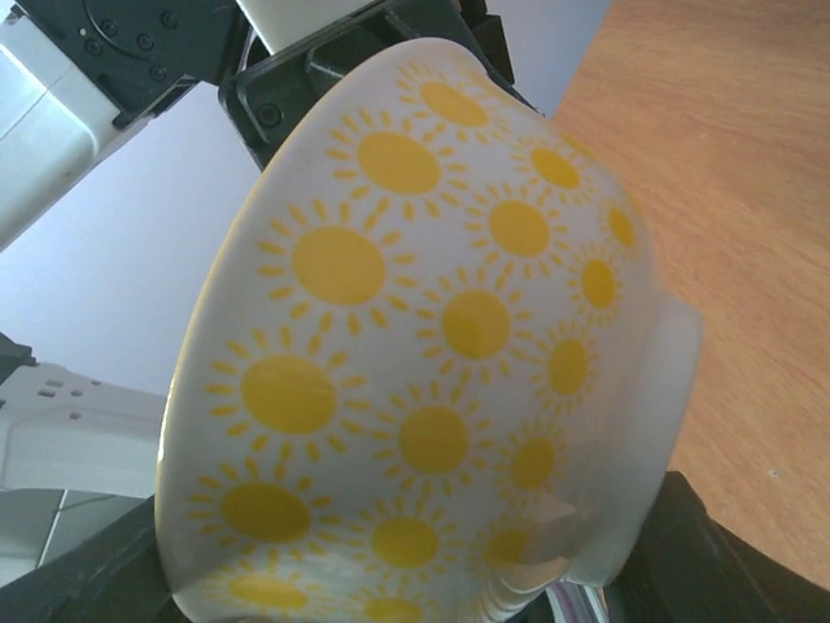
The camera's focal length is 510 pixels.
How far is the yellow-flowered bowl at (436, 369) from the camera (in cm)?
6.8
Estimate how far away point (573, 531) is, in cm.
7.2
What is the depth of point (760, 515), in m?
0.221
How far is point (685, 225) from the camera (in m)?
0.303
